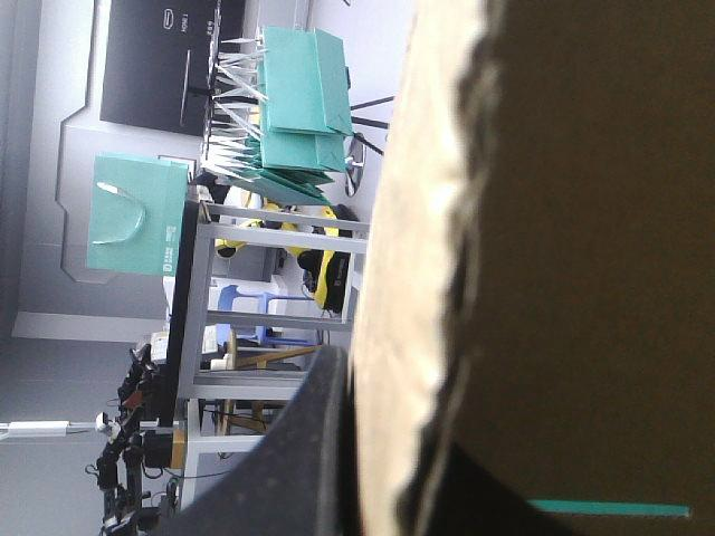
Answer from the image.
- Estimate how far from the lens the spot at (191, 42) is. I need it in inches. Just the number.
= 177.1
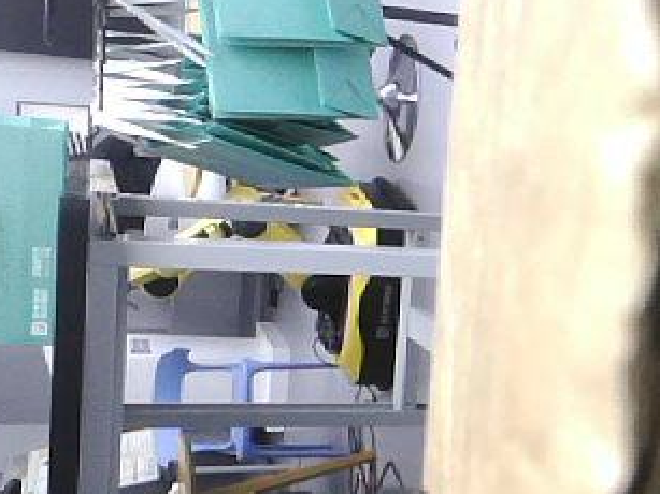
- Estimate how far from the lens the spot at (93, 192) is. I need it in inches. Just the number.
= 72.5
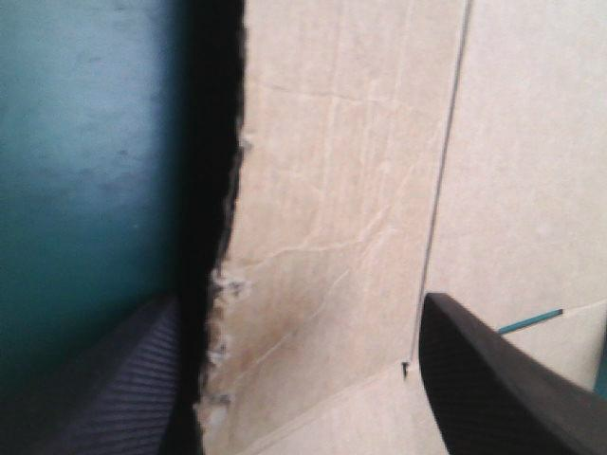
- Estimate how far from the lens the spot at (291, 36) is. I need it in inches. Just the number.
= 4.4
